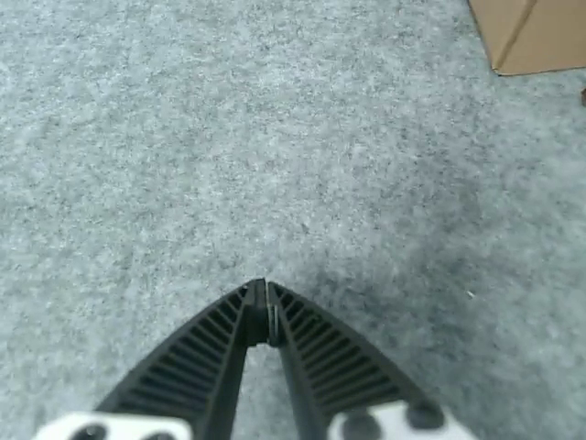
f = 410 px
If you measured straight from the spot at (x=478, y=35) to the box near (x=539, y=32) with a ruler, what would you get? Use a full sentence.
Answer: In the real scene, the spot at (x=478, y=35) and the box near (x=539, y=32) are separated by 3.9cm, point to point.
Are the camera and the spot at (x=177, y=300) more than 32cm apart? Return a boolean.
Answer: false
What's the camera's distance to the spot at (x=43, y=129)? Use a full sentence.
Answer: The range from the camera to the spot at (x=43, y=129) is 20.1cm.
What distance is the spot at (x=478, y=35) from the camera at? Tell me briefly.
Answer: The camera is separated from the spot at (x=478, y=35) by 21.0cm.
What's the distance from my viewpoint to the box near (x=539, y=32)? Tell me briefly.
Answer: The box near (x=539, y=32) sits 17.5cm from the camera.
